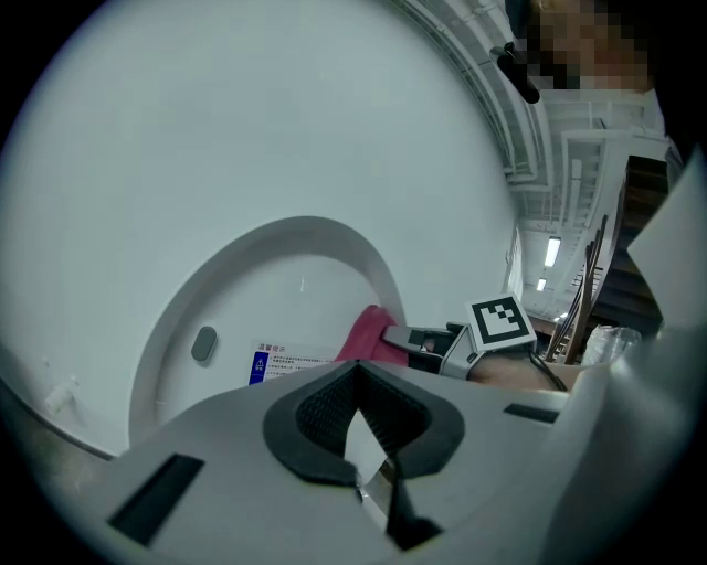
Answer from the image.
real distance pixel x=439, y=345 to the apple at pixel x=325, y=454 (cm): not visible
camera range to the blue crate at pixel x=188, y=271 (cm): blue crate not visible
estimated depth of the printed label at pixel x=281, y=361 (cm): 19.4
